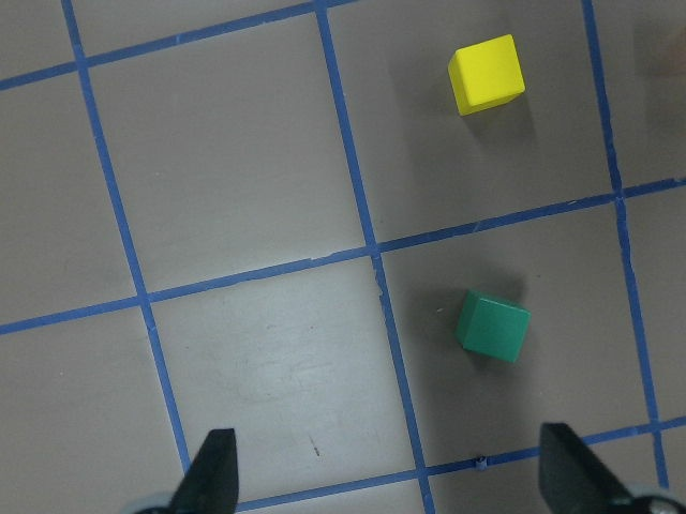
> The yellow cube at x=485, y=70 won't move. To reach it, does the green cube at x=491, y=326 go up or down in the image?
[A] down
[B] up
B
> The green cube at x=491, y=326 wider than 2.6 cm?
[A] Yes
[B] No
A
